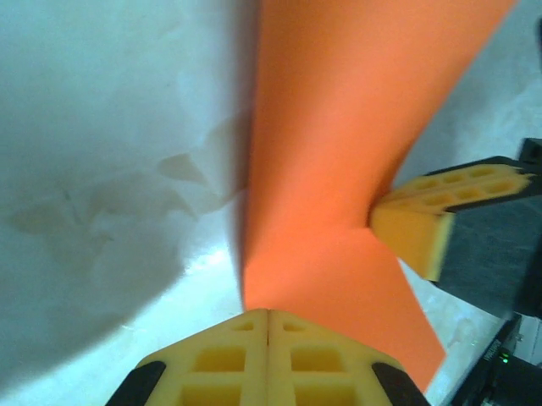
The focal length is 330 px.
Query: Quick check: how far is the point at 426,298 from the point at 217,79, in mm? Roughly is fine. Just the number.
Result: 219
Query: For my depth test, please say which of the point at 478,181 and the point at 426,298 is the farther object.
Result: point at 426,298
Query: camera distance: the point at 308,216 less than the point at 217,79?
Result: No
